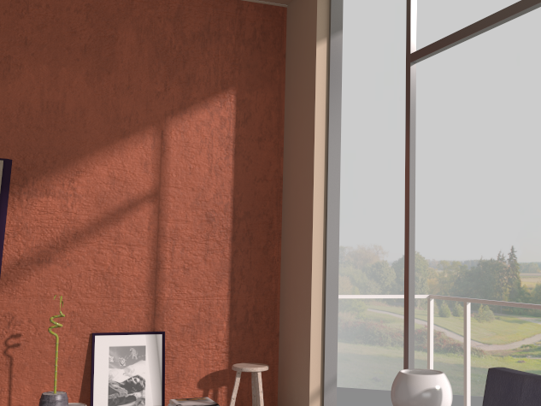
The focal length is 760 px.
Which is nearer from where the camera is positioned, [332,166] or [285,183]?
[332,166]

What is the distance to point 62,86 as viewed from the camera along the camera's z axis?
4.97m

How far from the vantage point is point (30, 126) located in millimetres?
4892

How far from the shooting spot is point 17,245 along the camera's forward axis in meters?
4.82

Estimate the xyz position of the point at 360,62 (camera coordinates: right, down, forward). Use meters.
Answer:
(2.68, -4.19, 22.44)

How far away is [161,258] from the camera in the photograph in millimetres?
5108

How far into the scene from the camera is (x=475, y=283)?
20788 mm

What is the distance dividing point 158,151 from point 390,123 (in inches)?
688

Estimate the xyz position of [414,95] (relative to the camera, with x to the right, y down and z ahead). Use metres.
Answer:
(0.77, -0.58, 4.01)

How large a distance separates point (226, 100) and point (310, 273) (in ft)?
4.52

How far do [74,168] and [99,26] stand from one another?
96cm

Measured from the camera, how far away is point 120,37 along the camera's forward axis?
5.11 m

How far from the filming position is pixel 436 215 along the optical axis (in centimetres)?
2131

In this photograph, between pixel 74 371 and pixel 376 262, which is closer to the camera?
pixel 74 371

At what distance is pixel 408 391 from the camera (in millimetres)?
2669

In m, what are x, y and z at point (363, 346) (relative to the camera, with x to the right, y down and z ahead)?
(2.68, 4.12, 21.75)

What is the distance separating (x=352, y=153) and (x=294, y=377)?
694 inches

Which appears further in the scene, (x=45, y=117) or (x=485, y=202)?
(x=485, y=202)

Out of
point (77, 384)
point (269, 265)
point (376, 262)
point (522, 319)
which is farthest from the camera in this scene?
point (376, 262)

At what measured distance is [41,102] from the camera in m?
4.92

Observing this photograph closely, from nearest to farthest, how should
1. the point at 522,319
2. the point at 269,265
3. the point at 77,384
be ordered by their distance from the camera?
the point at 77,384
the point at 269,265
the point at 522,319

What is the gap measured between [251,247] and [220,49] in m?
1.41

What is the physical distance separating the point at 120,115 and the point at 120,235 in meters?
0.79
